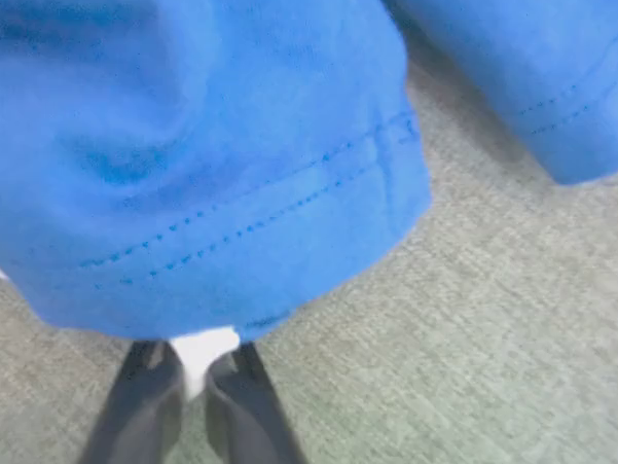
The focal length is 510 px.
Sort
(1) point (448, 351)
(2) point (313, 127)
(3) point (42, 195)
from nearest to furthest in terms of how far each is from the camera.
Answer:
(3) point (42, 195)
(2) point (313, 127)
(1) point (448, 351)

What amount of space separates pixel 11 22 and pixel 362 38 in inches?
2.13

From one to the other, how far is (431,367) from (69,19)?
88mm

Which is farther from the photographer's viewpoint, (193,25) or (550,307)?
(550,307)

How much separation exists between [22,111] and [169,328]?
0.038 m

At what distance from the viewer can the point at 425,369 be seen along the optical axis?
10.4 cm

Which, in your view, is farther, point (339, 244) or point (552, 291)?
point (552, 291)

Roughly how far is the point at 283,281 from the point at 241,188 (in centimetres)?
1.6

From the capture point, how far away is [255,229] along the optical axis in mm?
74

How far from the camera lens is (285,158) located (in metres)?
0.077

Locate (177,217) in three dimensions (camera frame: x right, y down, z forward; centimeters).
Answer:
(-1.8, -0.2, 6.9)

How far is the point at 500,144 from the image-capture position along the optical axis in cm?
12.4

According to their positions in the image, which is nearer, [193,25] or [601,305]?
[193,25]

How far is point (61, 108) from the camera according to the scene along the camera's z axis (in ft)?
0.198

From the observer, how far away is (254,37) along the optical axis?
0.072 m

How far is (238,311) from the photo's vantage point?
0.255 feet

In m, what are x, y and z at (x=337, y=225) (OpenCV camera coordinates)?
(0.004, -0.001, 0.085)

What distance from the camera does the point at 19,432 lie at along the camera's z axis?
8.2cm

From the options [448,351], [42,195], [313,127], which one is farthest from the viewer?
[448,351]

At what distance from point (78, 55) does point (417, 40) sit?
0.082 metres

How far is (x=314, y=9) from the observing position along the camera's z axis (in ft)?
0.248

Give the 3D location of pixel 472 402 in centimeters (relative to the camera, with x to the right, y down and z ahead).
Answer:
(3.0, 3.2, 10.5)

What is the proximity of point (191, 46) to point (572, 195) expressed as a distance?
3.61 inches
